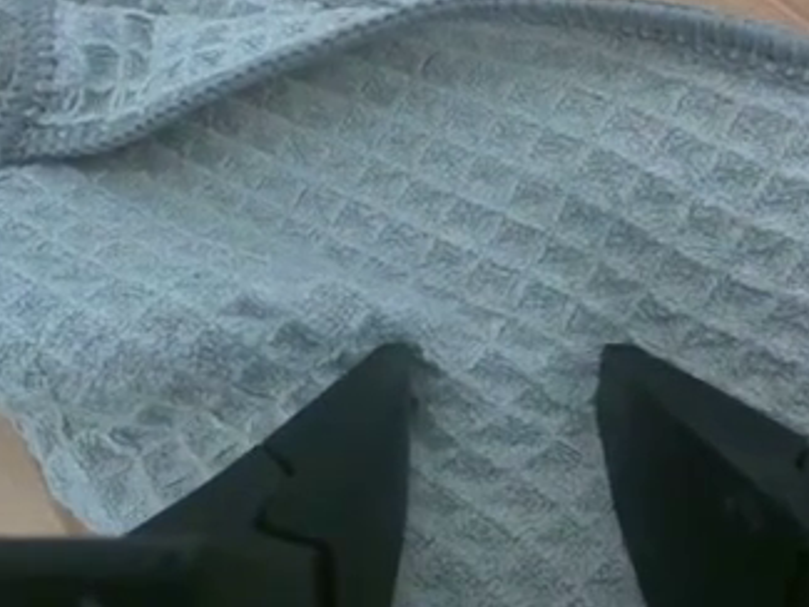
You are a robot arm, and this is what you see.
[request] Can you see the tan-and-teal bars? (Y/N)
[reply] N
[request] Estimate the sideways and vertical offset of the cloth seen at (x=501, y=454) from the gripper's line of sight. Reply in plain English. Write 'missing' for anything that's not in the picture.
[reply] Go 0.0 cm left and 1.3 cm down.
